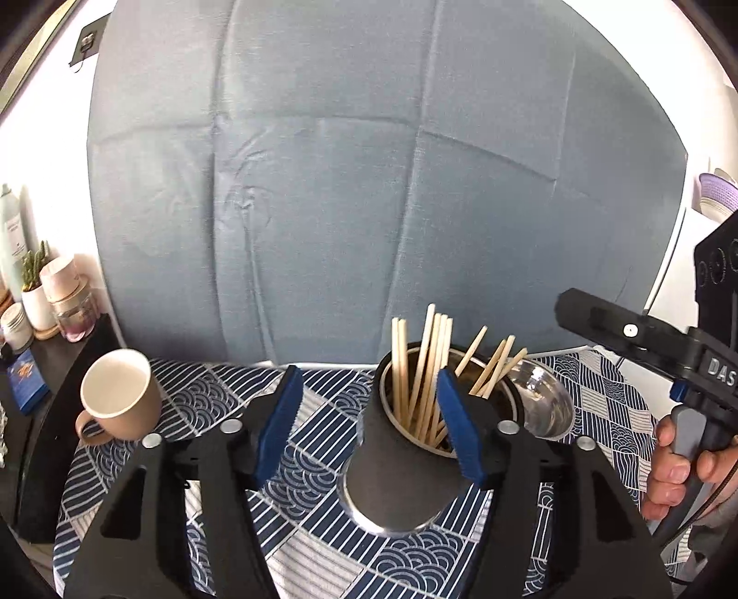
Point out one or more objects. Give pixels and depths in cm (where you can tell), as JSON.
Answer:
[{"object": "steel bowl", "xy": [549, 406], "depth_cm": 36.0}, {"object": "chopsticks", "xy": [427, 369], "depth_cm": 21.2}, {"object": "dark cup", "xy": [415, 443], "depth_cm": 13.9}, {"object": "patterned cloth", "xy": [314, 461], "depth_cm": 27.1}, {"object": "tan mug", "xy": [118, 396]}]

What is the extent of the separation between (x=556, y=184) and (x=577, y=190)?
5.2cm

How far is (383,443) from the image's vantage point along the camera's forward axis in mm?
155

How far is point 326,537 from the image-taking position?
196 mm

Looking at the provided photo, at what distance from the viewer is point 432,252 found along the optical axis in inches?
12.70

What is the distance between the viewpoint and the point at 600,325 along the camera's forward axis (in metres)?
0.099

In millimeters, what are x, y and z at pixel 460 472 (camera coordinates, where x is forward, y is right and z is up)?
(137, 54, -100)

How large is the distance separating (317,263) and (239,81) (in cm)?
21.4

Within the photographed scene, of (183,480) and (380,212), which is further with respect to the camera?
(380,212)

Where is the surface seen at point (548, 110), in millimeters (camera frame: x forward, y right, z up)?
(243, 229, 239)

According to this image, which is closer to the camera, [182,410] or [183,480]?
[183,480]

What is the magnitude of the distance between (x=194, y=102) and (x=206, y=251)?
0.540 feet

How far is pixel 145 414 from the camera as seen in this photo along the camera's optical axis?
218 mm

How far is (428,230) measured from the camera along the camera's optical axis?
307 mm

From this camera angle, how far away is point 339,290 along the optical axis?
0.331m

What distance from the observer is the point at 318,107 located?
219mm

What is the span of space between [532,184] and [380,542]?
43.5 cm
